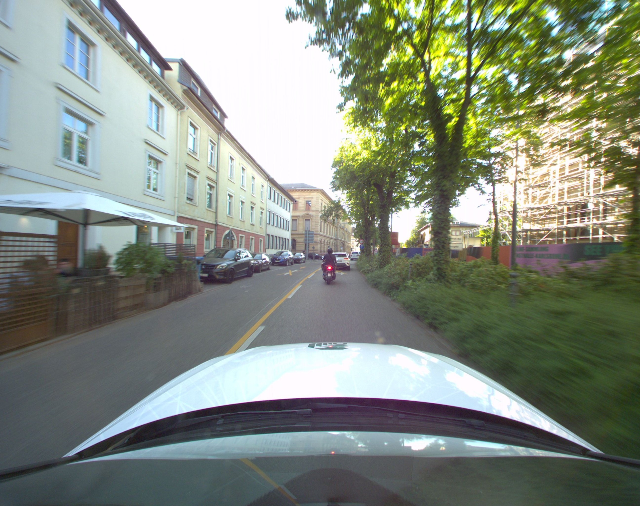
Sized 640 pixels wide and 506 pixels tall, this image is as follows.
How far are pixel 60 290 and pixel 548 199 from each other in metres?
33.3

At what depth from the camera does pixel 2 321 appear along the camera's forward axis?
3.57 metres

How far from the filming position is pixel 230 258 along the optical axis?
12050 mm

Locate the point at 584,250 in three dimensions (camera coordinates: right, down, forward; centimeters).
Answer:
(998, -6, 918)

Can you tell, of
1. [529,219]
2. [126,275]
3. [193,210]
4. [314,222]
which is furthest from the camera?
[314,222]

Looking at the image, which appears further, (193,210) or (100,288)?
(193,210)

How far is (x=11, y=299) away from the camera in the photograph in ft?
13.3

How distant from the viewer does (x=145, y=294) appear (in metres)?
6.35

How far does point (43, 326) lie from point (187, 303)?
313cm

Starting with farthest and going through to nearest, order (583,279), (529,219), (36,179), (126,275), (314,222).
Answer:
(314,222), (529,219), (36,179), (126,275), (583,279)

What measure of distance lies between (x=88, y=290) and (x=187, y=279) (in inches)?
129

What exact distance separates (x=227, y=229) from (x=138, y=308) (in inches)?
627

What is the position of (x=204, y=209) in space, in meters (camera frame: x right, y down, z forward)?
(-8.96, -3.07, 17.88)

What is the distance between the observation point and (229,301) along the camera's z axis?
740 centimetres

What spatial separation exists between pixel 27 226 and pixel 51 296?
5646 millimetres

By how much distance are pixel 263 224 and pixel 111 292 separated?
88.5 ft

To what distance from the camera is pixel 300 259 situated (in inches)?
1286

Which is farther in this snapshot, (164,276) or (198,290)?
(198,290)

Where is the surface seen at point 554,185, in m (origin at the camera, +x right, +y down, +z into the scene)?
(21.34, -6.07, 22.19)

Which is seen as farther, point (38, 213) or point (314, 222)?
point (314, 222)

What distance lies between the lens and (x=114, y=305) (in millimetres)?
5380

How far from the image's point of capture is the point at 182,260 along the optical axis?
7889mm

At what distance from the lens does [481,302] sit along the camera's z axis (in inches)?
172
